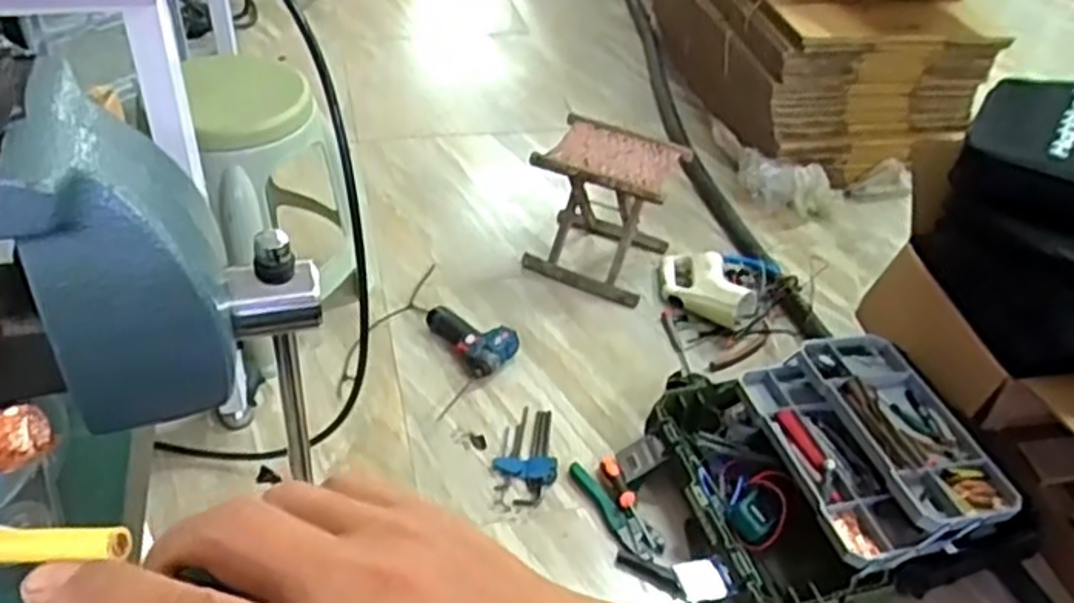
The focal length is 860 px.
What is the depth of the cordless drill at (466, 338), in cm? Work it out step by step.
Endpoints: (437, 306), (497, 371)
Real span ~ 17.4 cm
Span in pixels = sqrt((497 - 437)**2 + (371 - 306)**2) = 88 px
Distance = focal length * real span / span in pixels = 860 * 17.4 / 88 = 170.0 cm
